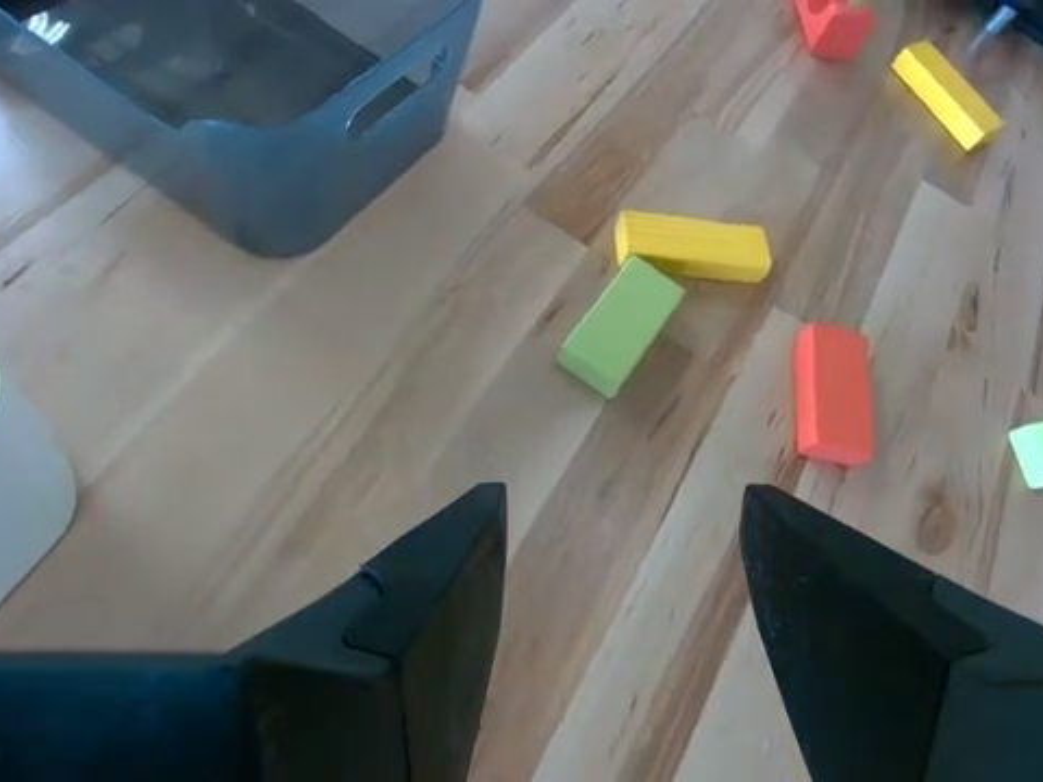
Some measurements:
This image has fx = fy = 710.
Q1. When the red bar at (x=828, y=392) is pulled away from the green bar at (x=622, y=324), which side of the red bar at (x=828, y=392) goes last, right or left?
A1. Left.

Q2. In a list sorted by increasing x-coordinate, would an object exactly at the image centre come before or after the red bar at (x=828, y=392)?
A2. Before.

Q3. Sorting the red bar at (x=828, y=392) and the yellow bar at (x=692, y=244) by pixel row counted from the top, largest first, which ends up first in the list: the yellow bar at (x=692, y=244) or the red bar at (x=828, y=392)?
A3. The red bar.

